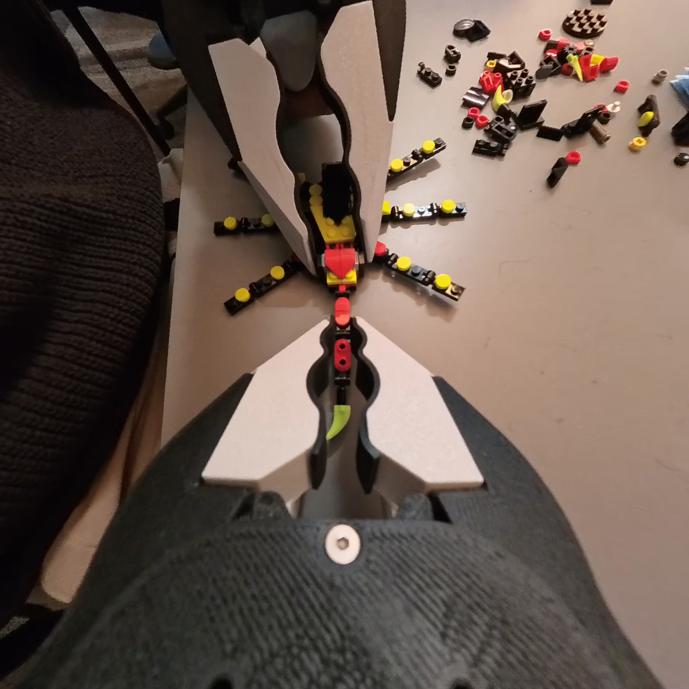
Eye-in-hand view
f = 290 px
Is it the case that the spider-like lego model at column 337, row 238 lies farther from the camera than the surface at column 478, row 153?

no

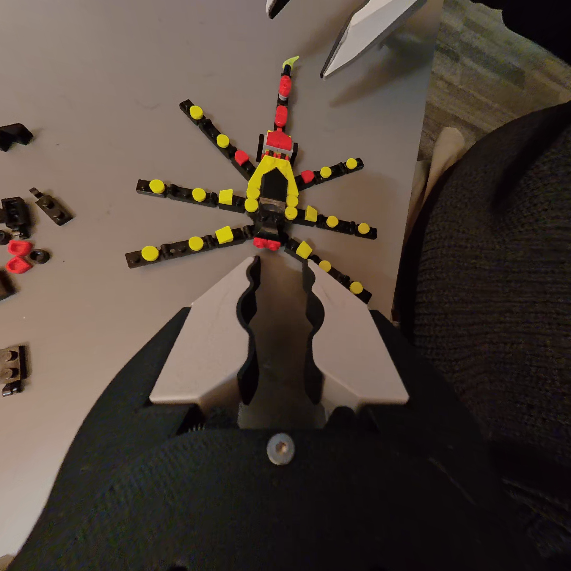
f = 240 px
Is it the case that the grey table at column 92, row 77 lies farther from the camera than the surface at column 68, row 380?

yes

